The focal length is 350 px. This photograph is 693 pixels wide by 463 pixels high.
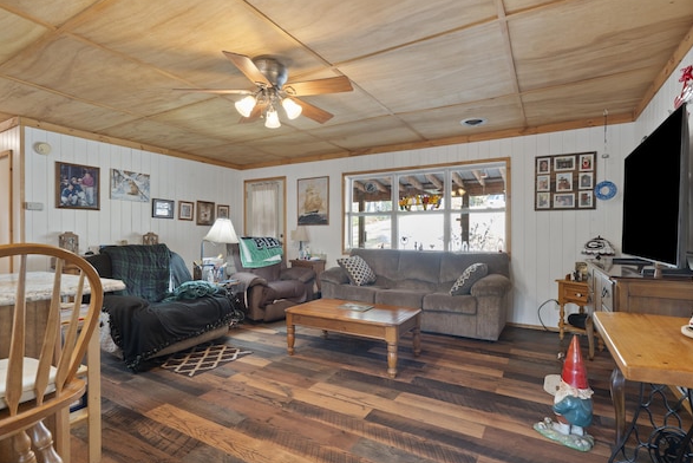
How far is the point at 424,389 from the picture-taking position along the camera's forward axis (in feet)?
8.19

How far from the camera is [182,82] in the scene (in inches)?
117

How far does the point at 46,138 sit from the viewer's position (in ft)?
13.3

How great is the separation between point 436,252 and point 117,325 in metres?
3.56

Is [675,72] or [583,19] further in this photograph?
[675,72]

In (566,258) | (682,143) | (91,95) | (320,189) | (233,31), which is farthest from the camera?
(320,189)

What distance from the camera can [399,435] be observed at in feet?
6.33

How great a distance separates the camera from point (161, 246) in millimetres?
3961

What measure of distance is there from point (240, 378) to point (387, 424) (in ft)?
4.16

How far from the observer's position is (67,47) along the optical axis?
246cm

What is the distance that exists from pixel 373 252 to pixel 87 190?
3678mm

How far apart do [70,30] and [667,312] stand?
12.6 feet

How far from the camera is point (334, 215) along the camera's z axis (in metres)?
5.56

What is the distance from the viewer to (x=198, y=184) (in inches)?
226

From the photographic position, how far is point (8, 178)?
4.00 m

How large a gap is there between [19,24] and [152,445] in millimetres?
2599

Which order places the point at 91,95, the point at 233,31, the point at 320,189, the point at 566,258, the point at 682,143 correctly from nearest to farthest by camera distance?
the point at 682,143 → the point at 233,31 → the point at 91,95 → the point at 566,258 → the point at 320,189

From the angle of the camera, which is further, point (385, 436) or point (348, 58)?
point (348, 58)

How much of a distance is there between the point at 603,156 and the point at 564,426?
309cm

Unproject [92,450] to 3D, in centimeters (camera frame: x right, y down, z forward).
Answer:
(-124, 108, 174)

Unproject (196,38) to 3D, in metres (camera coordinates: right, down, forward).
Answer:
(-0.96, -1.24, 2.30)

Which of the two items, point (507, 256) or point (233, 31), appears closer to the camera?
point (233, 31)

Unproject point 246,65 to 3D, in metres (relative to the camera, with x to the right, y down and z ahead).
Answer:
(-0.64, -1.07, 2.29)
